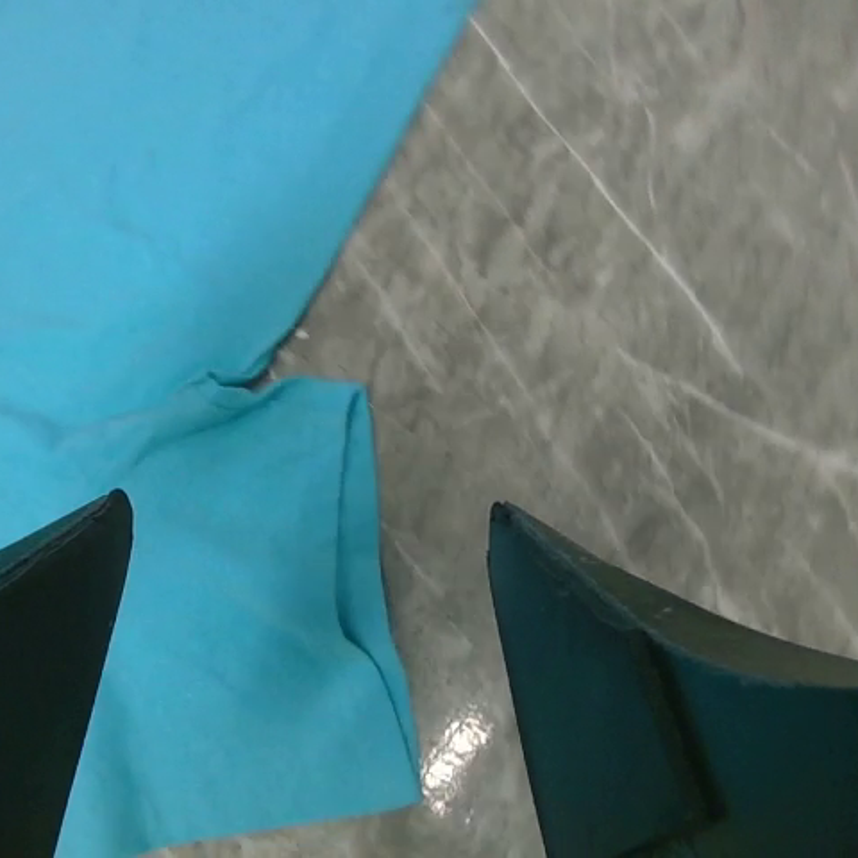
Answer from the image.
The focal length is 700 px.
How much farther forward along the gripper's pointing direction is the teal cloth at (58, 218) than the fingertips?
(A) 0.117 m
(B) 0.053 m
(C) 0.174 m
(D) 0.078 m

(C)

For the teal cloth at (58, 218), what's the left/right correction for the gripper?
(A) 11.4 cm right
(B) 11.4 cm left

(B)

